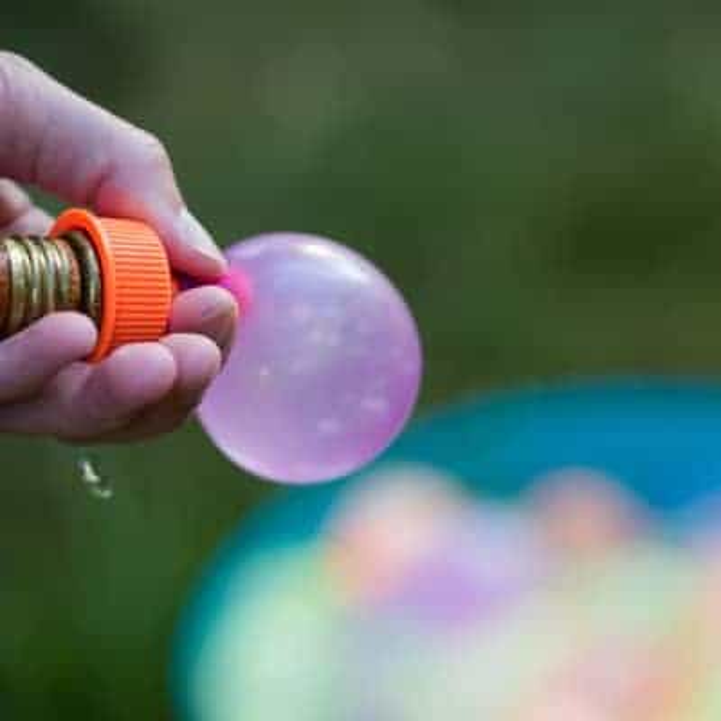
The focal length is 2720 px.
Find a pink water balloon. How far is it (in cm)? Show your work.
Position in the image: (310, 361)
Edges: (303, 482), (319, 238)
Size in the image = sqrt((319 - 303)^2 + (482 - 238)^2) = 245 px
True size: about 6.3 cm
Distance from the camera = focal length * true size / size in the image = 2720 * 6.3 / 245 = 69.9 cm
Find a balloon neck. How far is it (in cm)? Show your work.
Position in the image: (224, 282)
Edges: (173, 280), (251, 291)
Size in the image = sqrt((251 - 173)^2 + (291 - 280)^2) = 79 px
True size: about 2.0 cm
Distance from the camera = focal length * true size / size in the image = 2720 * 2.0 / 79 = 68.9 cm
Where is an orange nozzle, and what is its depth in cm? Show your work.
Position in the image: (125, 278)
Edges: (105, 219), (146, 339)
Size in the image = sqrt((146 - 105)^2 + (339 - 219)^2) = 127 px
True size: about 3.0 cm
Distance from the camera = focal length * true size / size in the image = 2720 * 3.0 / 127 = 64.3 cm
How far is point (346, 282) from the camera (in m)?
0.702
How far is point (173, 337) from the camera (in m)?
0.645
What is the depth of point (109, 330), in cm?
63.2
